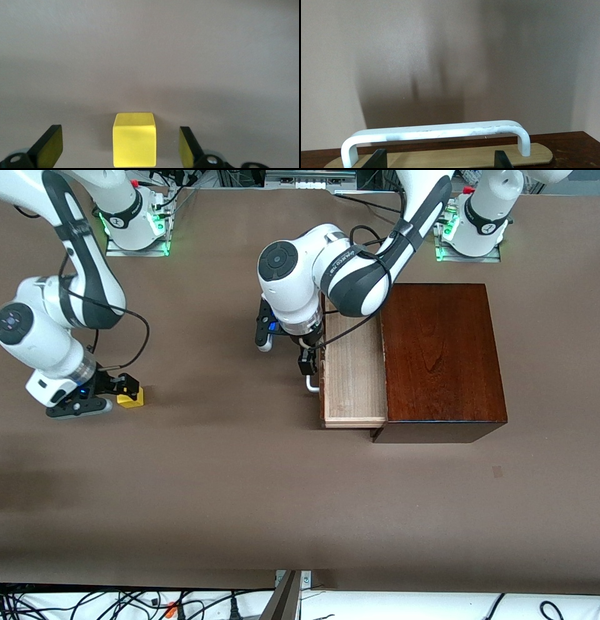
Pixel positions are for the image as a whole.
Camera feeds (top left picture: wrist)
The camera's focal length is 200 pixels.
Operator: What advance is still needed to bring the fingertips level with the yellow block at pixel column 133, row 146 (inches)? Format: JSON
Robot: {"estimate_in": 2.3}
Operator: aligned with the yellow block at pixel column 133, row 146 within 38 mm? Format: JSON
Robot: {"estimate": false}
